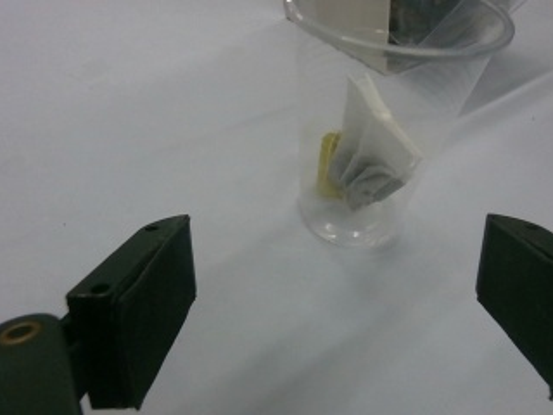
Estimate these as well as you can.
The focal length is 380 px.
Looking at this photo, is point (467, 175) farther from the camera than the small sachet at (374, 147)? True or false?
true
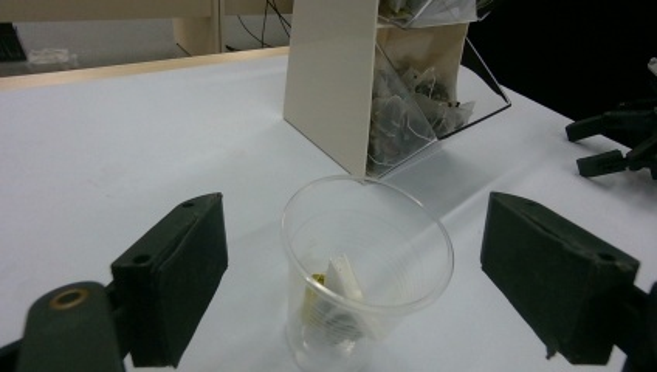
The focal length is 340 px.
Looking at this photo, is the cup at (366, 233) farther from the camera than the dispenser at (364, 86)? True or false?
false
